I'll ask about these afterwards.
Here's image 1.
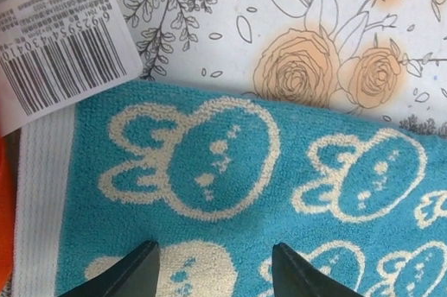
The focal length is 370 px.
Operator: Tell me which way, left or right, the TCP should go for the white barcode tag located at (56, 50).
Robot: left
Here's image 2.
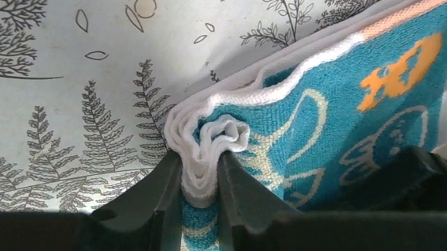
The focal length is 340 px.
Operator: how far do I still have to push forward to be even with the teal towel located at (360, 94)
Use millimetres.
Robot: 32
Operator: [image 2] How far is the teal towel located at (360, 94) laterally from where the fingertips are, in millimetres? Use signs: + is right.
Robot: 79
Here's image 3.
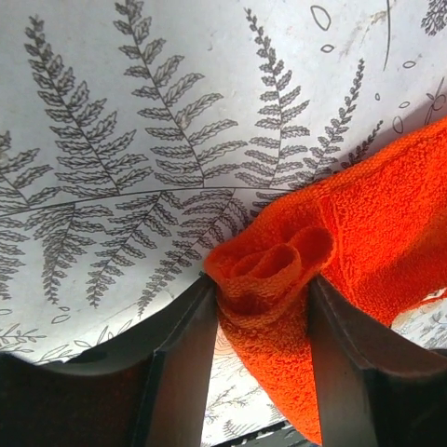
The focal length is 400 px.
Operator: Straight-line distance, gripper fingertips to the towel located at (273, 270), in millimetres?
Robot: 20
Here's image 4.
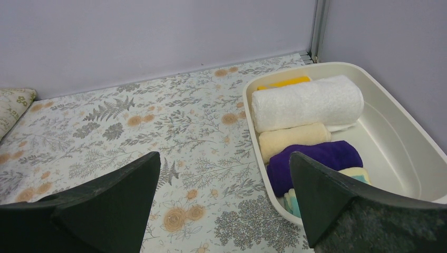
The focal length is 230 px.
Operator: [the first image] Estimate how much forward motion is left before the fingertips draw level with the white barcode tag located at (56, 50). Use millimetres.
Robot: 22
